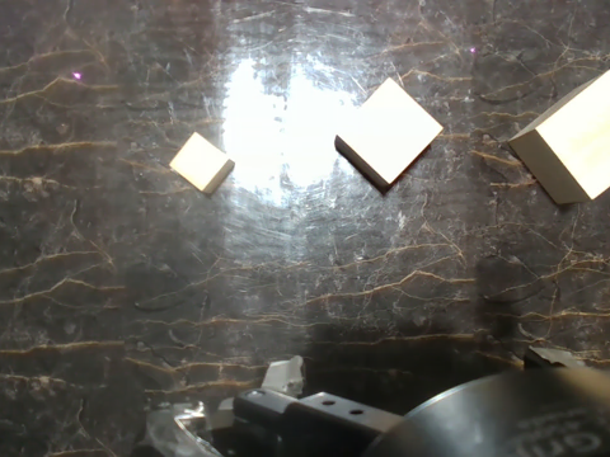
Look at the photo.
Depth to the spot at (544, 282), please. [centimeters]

around 42.1 cm

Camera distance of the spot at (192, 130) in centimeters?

around 42.4 cm

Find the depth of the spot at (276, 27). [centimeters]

around 42.2 cm

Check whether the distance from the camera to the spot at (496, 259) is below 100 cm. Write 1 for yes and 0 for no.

1

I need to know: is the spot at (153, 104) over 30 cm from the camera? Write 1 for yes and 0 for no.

1

